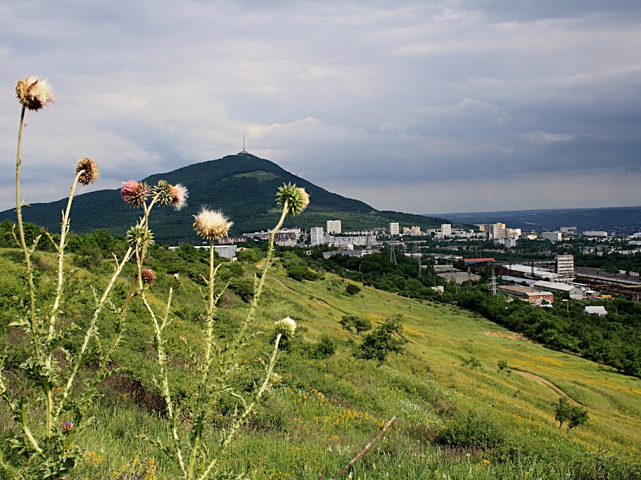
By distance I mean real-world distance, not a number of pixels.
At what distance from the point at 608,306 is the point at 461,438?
87.1 m

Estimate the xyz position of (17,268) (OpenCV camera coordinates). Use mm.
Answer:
(-10974, 1025, 16254)

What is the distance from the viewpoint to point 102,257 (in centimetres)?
2797

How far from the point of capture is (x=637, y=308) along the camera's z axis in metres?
78.7

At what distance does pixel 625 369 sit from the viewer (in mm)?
46704

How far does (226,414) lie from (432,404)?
7.54 m

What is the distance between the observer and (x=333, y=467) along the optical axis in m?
5.05

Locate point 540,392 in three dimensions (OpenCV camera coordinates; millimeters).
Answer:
(13484, 9399, 28447)

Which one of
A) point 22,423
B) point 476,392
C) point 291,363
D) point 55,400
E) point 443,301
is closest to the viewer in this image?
point 22,423

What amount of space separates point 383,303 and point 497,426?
53.9 m

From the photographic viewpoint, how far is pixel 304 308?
119 ft

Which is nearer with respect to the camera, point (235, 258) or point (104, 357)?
point (104, 357)

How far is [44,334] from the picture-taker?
7.04 feet

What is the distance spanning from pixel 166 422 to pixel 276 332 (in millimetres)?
4509

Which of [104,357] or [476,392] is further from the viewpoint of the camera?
[476,392]

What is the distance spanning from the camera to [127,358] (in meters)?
10.0

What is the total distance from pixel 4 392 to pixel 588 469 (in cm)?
737

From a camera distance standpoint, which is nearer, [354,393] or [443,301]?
[354,393]

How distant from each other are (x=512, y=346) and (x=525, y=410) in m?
34.0

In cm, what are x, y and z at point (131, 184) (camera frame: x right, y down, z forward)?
(-116, -34, 276)

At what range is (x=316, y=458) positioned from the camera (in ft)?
17.8

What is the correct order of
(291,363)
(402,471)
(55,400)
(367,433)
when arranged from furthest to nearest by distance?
(291,363) → (367,433) → (402,471) → (55,400)

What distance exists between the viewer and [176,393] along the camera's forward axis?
27.7ft
